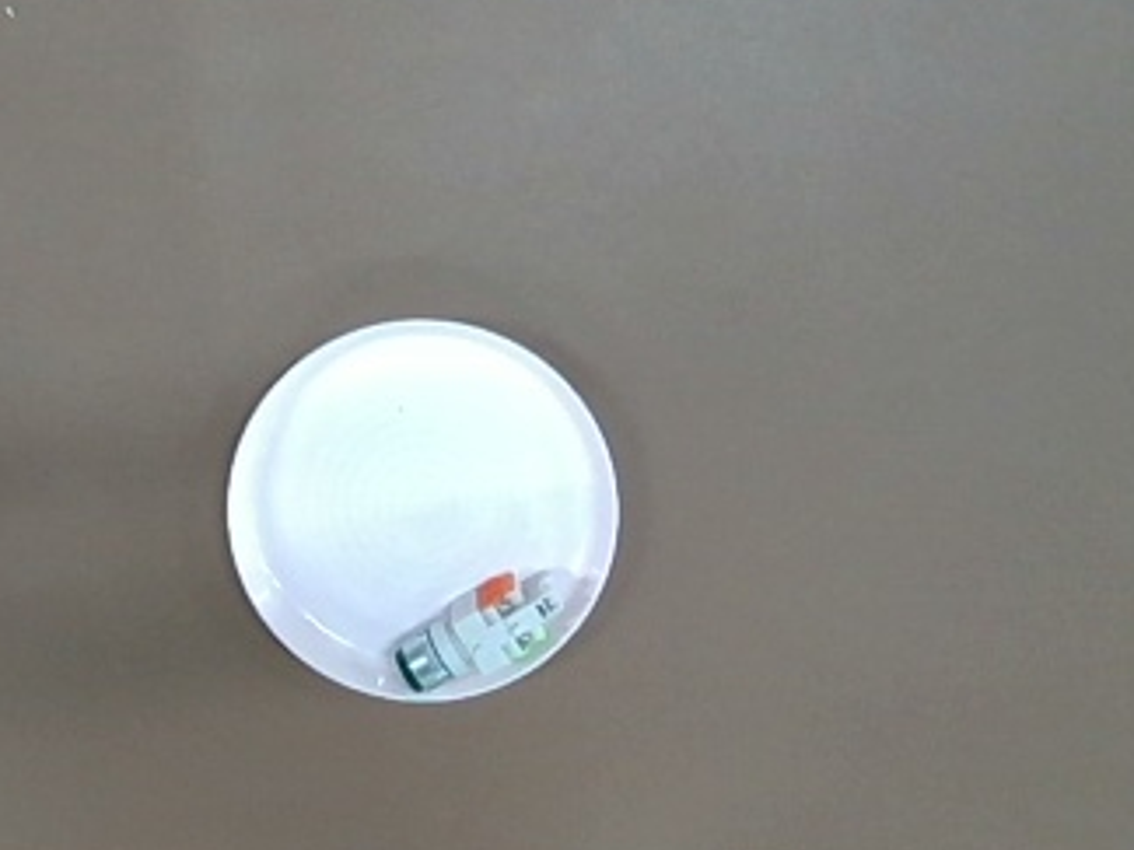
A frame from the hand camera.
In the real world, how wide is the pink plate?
7.3 inches
